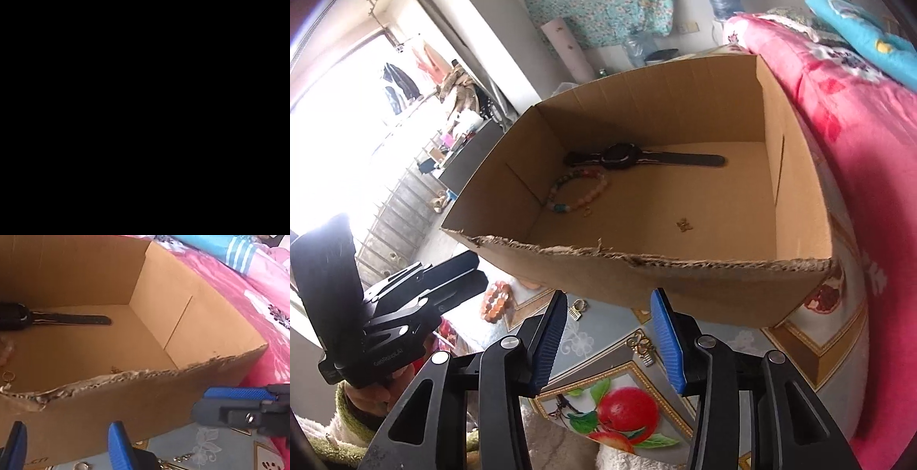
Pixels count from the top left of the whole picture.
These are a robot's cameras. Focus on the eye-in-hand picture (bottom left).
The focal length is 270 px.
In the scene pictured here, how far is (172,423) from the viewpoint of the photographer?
23.8cm

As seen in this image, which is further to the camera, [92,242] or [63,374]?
[92,242]

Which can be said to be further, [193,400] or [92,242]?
[92,242]

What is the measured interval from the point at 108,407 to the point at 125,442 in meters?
0.049

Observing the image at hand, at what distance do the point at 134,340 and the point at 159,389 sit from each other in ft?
0.628

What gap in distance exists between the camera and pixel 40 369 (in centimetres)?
25.4

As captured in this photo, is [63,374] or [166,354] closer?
[63,374]

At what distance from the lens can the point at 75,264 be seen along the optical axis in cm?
32.2

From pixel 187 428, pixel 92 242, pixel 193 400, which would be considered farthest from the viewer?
pixel 92 242

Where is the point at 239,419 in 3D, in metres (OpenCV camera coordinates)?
(0.058, 0.038, 0.151)

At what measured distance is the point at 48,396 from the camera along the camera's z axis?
0.116 meters

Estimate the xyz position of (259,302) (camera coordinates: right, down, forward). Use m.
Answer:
(0.292, -0.121, 0.617)

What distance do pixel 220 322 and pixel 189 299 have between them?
5.2 centimetres

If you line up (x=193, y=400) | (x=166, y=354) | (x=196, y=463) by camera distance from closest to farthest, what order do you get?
(x=193, y=400) < (x=196, y=463) < (x=166, y=354)

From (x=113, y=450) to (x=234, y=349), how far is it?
0.205 m

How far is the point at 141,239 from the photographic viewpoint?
13.45 inches

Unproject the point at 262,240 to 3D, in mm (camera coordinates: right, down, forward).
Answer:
(807, -707, 1513)

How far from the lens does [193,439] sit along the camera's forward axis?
10.71 inches

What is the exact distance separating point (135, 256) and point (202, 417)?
0.261 meters

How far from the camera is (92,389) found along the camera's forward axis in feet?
0.421

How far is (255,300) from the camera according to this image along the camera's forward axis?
0.618 meters

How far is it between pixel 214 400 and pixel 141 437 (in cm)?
8.8

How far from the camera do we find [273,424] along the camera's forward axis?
0.133 m
